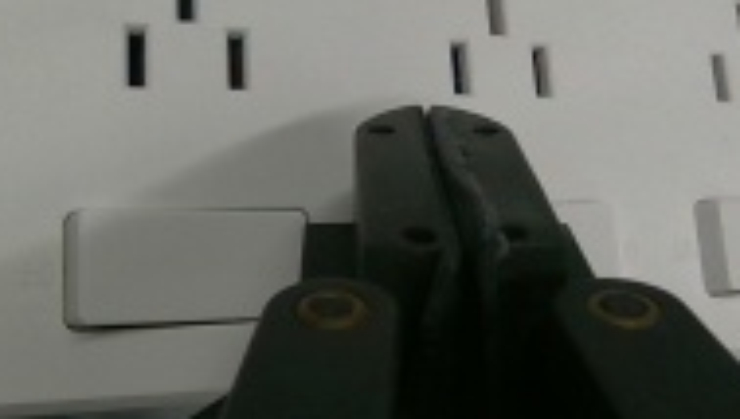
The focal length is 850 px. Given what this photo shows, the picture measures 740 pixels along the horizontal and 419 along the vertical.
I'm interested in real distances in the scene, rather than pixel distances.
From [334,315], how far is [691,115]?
7.9 cm

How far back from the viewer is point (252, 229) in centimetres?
10.6

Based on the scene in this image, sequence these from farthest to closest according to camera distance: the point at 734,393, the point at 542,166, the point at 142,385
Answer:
the point at 542,166
the point at 142,385
the point at 734,393

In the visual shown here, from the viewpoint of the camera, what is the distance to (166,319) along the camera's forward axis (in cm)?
10.1

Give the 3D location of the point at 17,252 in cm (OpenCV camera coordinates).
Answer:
(-4.1, 0.5, 9.9)

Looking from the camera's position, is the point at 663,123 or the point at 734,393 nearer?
the point at 734,393

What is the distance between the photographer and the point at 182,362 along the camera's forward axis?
0.102 metres

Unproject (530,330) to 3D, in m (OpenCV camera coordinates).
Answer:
(0.015, 0.011, 0.078)

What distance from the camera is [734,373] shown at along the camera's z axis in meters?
0.067

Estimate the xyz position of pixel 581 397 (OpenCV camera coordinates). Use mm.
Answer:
(17, 15, 69)

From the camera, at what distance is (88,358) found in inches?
3.90

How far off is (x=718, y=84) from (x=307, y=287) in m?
0.089

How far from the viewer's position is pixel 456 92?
12.1cm

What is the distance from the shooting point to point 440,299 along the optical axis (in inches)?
3.10

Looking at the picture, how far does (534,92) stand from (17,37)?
0.229 feet

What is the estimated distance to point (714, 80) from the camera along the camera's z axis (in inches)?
5.27

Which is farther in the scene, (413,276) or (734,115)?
(734,115)

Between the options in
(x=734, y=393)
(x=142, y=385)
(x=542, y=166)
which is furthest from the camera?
(x=542, y=166)

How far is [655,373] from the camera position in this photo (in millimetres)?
66

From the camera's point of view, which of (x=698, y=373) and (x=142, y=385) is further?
(x=142, y=385)
